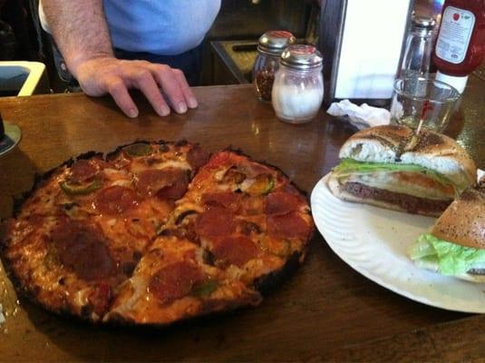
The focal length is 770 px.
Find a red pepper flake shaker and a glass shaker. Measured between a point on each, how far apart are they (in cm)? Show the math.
Red pepper flake shaker: pixel (269, 61), depth ≈ 102.7 cm
Glass shaker: pixel (298, 84), depth ≈ 95.8 cm
Offset across the image ≈ 5.3 cm
Depth offset = 102.7 - 95.8 = 6.9 cm
Straight-line distance = √(offset across the image² + depth offset²) = √(5.3² + 6.9²) = 8.7 cm
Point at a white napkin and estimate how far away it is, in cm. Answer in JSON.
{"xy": [360, 113], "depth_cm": 98.0}
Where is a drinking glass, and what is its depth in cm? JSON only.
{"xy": [422, 103], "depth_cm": 95.9}
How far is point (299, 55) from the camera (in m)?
0.94
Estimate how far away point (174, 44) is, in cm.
121.6
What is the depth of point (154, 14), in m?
1.17
